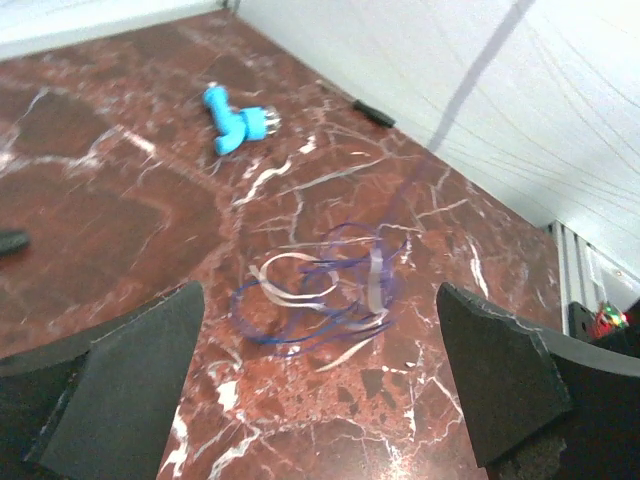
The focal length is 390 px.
| the surface at <67, 150> distance to camera (cm) | 35.7 |
| sensor-to-surface at <586, 52> distance (cm) | 55.5 |
| the surface at <104, 259> / the surface at <586, 52> distance (cm) | 66.9 |
| line length the surface at <273, 141> to the surface at <67, 150> (cm) | 22.7 |
| farther-by the surface at <273, 141> vs the surface at <388, 340> (cm) | 11.3 |
